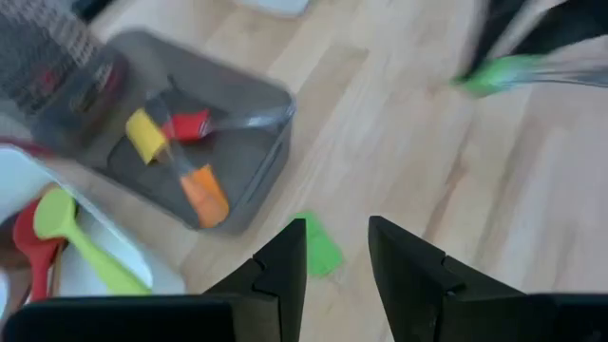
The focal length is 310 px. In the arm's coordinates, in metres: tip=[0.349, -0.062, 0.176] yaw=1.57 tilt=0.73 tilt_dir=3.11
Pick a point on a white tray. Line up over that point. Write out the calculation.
White tray: pixel (19, 185)
Spot straight below the gripper: (312, 270)
Error right in the image ≈ -0.257 m
Error up in the image ≈ 0.066 m
Image right, in the arm's axes = (cos(yaw), sin(yaw)) = (cos(1.57), sin(1.57)) = (0.001, 1.000)
Image up, in the arm's axes = (-sin(yaw), cos(yaw)) = (-1.000, 0.001)
Move = error right × image right + error up × image up = -0.257 × (0.001, 1.000) + 0.066 × (-1.000, 0.001) = (-0.066, -0.257) m
Target = tip + move = (0.349, -0.062) + (-0.066, -0.257) = (0.283, -0.319) m
Length of the move = √((-0.066)² + (-0.257)²) = 0.265 m
Lined up already (within 0.02 m)? 0.265 ≥ 0.02, so no
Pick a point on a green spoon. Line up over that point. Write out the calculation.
Green spoon: pixel (70, 233)
Spot straight below the gripper: (312, 270)
Error right in the image ≈ -0.194 m
Error up in the image ≈ 0.023 m
Image right, in the arm's axes = (cos(yaw), sin(yaw)) = (cos(1.57), sin(1.57)) = (0.001, 1.000)
Image up, in the arm's axes = (-sin(yaw), cos(yaw)) = (-1.000, 0.001)
Move = error right × image right + error up × image up = -0.194 × (0.001, 1.000) + 0.023 × (-1.000, 0.001) = (-0.023, -0.194) m
Target = tip + move = (0.349, -0.062) + (-0.023, -0.194) = (0.326, -0.256) m
Length of the move = √((-0.023)² + (-0.194)²) = 0.195 m
Lined up already (within 0.02 m)? 0.195 ≥ 0.02, so no
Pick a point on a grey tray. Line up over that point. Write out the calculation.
Grey tray: pixel (241, 185)
Spot straight below the gripper: (312, 270)
Error right in the image ≈ -0.071 m
Error up in the image ≈ 0.082 m
Image right, in the arm's axes = (cos(yaw), sin(yaw)) = (cos(1.57), sin(1.57)) = (0.001, 1.000)
Image up, in the arm's axes = (-sin(yaw), cos(yaw)) = (-1.000, 0.001)
Move = error right × image right + error up × image up = -0.071 × (0.001, 1.000) + 0.082 × (-1.000, 0.001) = (-0.082, -0.071) m
Target = tip + move = (0.349, -0.062) + (-0.082, -0.071) = (0.267, -0.133) m
Length of the move = √((-0.082)² + (-0.071)²) = 0.108 m
Lined up already (within 0.02 m)? 0.108 ≥ 0.02, so no
